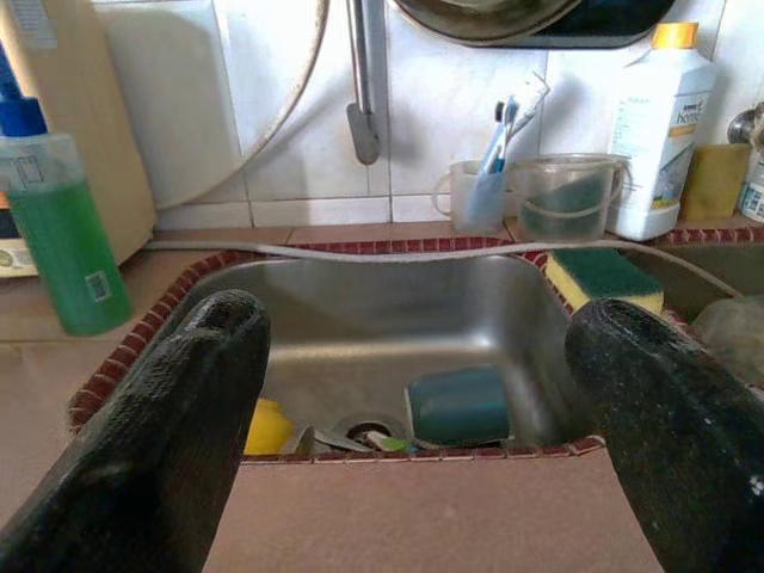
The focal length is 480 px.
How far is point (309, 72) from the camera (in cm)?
50.6
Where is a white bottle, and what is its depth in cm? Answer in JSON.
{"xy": [665, 125], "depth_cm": 49.3}
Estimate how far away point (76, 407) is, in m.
0.344
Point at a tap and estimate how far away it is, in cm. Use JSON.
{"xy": [361, 84], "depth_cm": 53.9}
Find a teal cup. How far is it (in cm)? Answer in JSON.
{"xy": [460, 405], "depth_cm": 46.6}
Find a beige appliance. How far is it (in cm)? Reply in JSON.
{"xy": [84, 108], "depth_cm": 46.3}
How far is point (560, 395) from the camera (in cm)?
45.4
